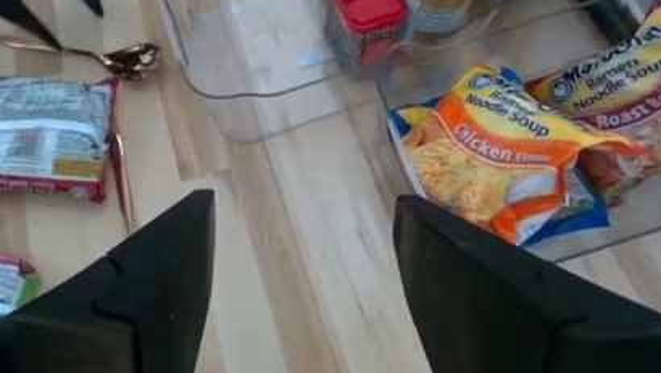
Give me the side offset to the red-capped jar at pixel x=365, y=4, measured from the fingertips. In millimeters, please. Use a full sentence.
Relative to the jaws, the side-to-side position of the red-capped jar at pixel x=365, y=4 is 72 millimeters right.
After a 400 millimeters push forward along its pointing axis, is the end effector still shy of the red-capped jar at pixel x=365, y=4?
no
